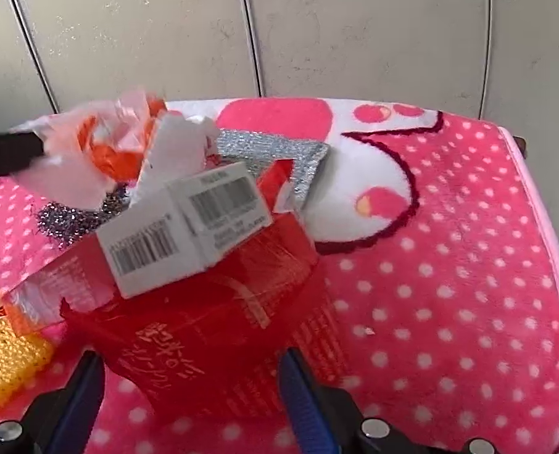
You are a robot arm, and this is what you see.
Of the two, point (59,427) and point (379,163), the one nearest the camera is point (59,427).
Of point (97,70) and point (456,179), the one sitting further away is point (97,70).
Point (461,177) has a depth from the camera of 25cm.
The camera sees point (364,26) at a depth of 51cm.
The z-distance from the camera to point (332,193) is 23cm.
